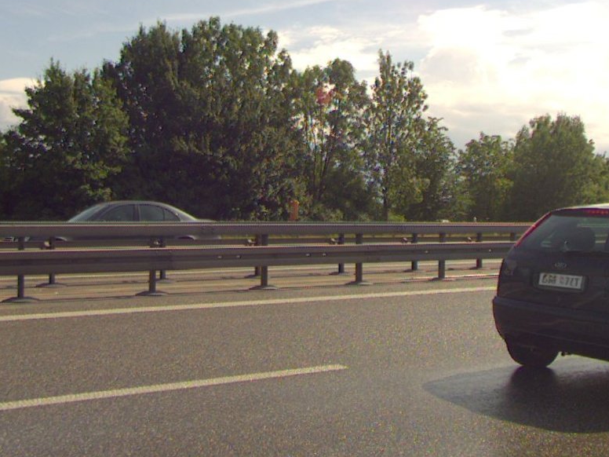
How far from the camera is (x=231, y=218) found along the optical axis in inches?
481

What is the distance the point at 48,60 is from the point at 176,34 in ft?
38.1

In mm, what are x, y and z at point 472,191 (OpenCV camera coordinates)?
(15114, -3262, 72132)

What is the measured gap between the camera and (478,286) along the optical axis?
6453 millimetres

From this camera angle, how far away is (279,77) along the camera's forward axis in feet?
144

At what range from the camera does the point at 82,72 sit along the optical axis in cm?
3697

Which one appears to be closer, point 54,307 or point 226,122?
point 54,307

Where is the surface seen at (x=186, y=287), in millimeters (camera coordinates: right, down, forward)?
(-1733, 832, 11218)

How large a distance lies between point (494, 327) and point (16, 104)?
115 ft

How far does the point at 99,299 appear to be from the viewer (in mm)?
9975

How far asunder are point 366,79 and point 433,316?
40.9m

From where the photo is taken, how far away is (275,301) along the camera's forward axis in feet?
33.2

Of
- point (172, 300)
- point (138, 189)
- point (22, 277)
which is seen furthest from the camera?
point (138, 189)

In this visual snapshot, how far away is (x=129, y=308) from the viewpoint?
368 inches

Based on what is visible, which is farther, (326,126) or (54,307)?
(326,126)

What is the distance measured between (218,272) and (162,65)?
2990 cm

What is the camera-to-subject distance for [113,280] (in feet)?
40.2

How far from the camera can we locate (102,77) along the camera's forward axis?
43.5 meters

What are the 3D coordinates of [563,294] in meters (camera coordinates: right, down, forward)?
(1.86, 0.45, 5.84)

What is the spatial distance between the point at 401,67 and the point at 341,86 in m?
4.11

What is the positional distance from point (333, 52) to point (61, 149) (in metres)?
19.6

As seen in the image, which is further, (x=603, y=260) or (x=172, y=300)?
(x=172, y=300)

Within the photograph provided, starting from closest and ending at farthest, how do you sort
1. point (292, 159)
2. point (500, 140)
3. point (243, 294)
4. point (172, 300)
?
1. point (172, 300)
2. point (243, 294)
3. point (292, 159)
4. point (500, 140)
